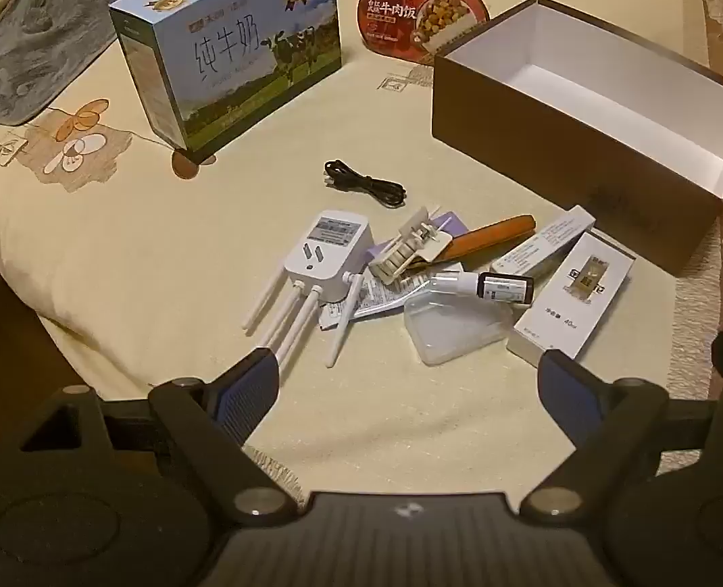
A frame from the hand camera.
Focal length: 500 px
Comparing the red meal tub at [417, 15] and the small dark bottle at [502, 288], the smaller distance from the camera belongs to the small dark bottle.
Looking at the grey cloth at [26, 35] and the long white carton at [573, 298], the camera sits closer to the long white carton.
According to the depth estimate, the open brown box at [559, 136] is 45.3 cm from the camera.
